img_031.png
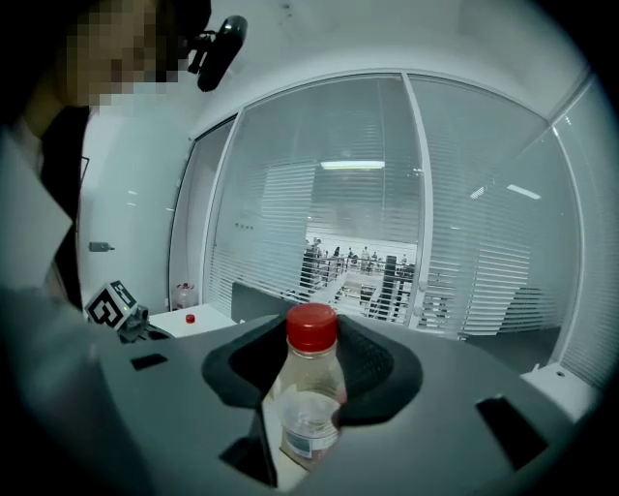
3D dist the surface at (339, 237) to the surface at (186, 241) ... 2.11 m.
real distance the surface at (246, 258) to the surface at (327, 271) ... 0.49 m.
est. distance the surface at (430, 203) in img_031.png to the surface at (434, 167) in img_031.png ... 0.17 m.
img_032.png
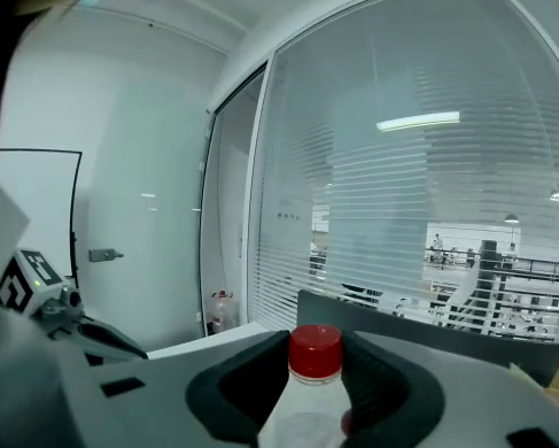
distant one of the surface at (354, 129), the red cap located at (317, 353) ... The surface at (354, 129).
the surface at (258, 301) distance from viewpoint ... 0.81 m.
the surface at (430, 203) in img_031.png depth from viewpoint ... 0.45 m.
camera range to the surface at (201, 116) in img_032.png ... 1.57 m.
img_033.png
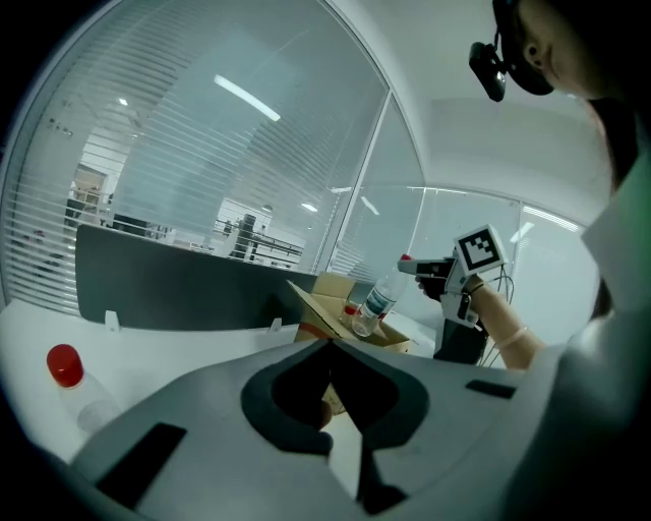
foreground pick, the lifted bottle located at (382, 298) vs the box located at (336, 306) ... The lifted bottle.
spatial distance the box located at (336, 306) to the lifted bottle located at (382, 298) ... 0.30 m.
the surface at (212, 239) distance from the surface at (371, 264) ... 0.98 m.
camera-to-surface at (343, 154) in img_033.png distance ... 0.64 m.
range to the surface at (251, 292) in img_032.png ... 0.85 m.
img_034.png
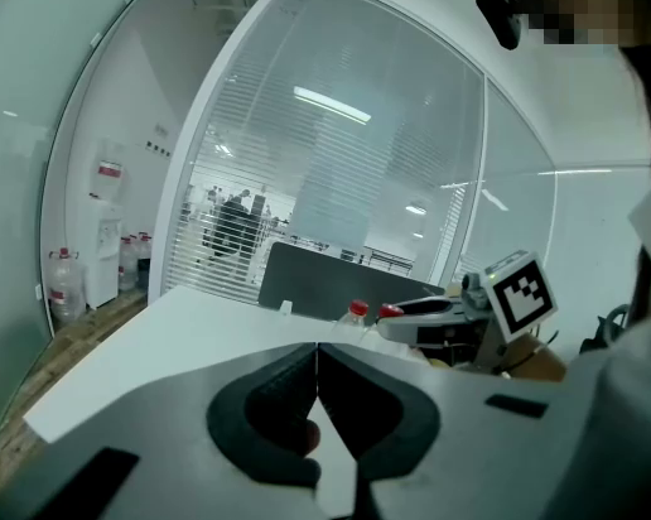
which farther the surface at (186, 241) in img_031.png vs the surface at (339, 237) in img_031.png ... The surface at (186, 241) in img_031.png.
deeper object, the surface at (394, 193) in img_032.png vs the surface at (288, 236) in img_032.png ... The surface at (288, 236) in img_032.png.
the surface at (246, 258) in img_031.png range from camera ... 0.81 m.
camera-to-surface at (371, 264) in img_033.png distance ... 1.11 m.
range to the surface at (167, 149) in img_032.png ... 1.37 m.
